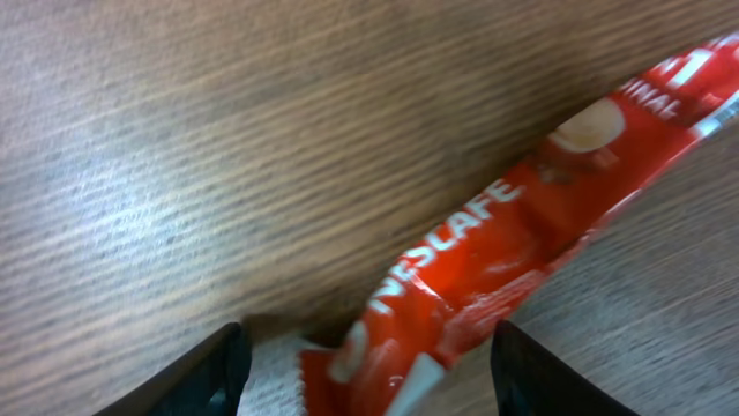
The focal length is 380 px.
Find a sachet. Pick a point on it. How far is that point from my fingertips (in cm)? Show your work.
Where the fingertips would meet: at (366, 341), depth ≈ 9.5 cm
Sachet: at (520, 232), depth ≈ 9.3 cm
Forward = object depth - fingertip depth = 9.3 - 9.5 = -0.2 cm
Right of the fingertips ≈ 3.8 cm
Down from the fingertips ≈ -2.8 cm
Distance = √(forward² + right² + down²) = √((-0.2)² + 3.8² + (-2.8)²) = 4.7 cm
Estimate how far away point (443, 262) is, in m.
0.10
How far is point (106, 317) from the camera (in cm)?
9.5
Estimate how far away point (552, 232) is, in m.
0.09
